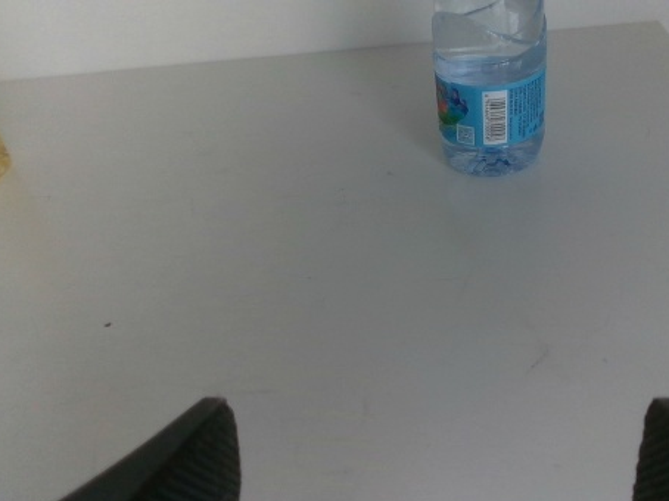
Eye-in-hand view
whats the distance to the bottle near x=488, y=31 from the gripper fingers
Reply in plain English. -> Close to 11.4 inches.
